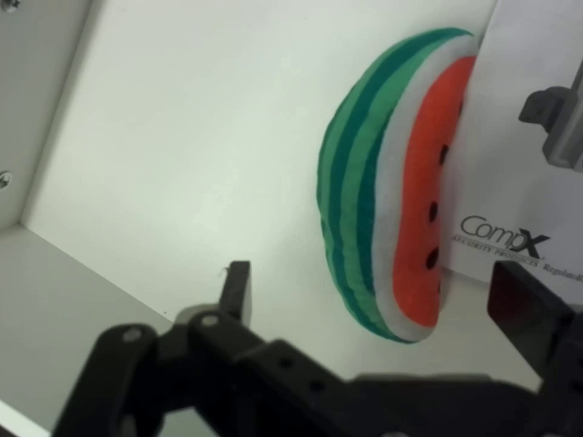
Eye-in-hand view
Sweeping your eyes across this photo in one direction, from which side, right or left, should you start so that the melon is seen before the leaflet? left
If you faced the camera, which of your ears, right or left, would be nearer to the leaflet? left
